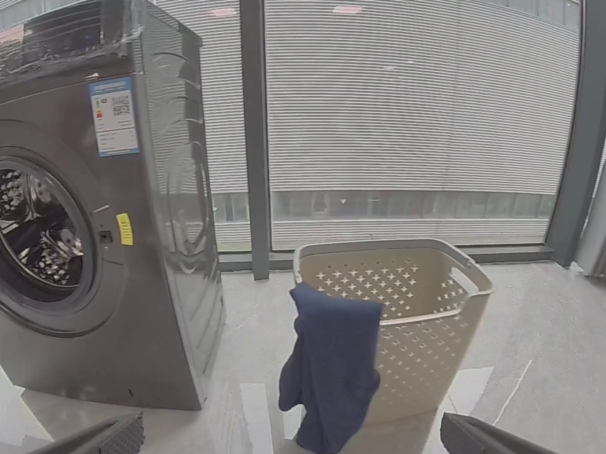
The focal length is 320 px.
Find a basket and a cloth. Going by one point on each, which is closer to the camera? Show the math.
Basket: at (432, 291), depth ≈ 76.0 cm
Cloth: at (330, 376), depth ≈ 49.4 cm
Compare the depths: 49.4 < 76.0
Closer to the camera: cloth
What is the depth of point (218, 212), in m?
1.280
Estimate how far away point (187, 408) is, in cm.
69.6
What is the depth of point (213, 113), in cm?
108.3
